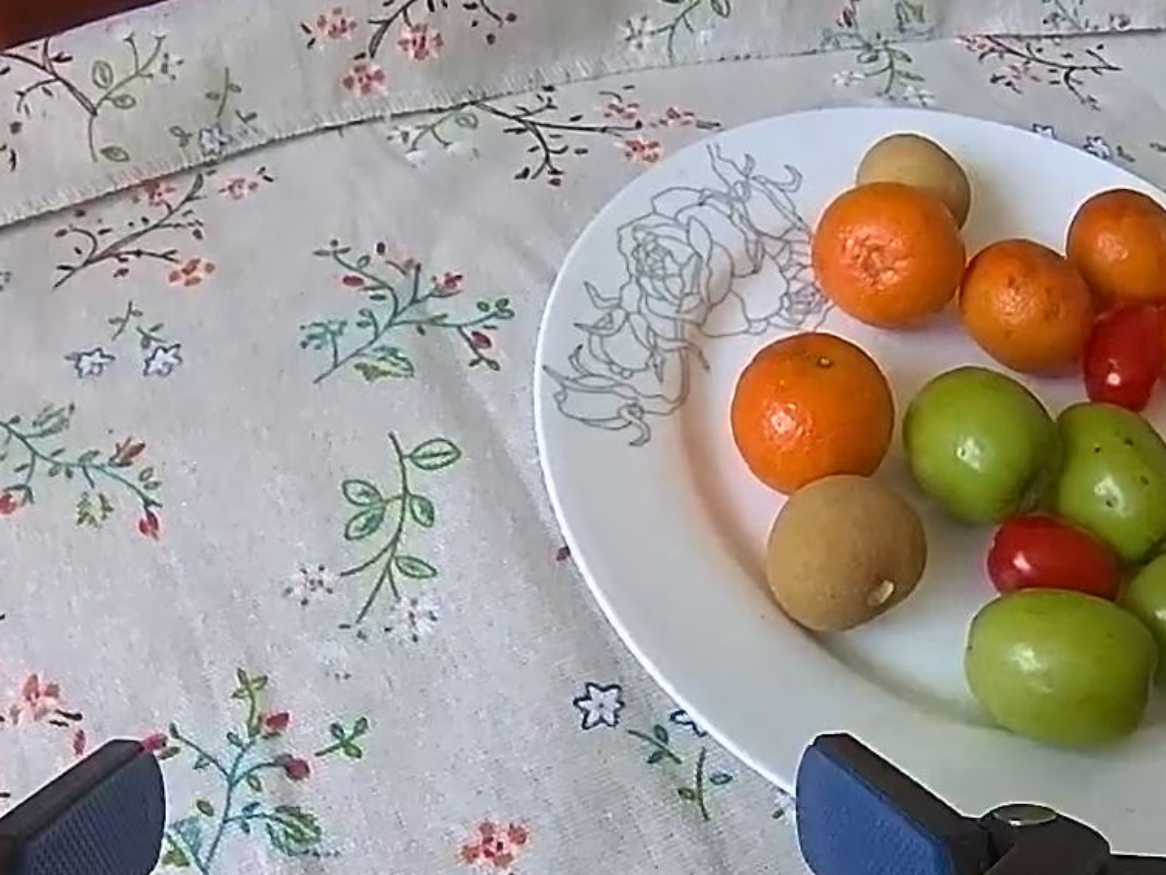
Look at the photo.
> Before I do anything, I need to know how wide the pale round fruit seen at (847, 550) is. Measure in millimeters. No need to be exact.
29 millimeters.
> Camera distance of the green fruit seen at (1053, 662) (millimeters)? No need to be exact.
179 millimeters.
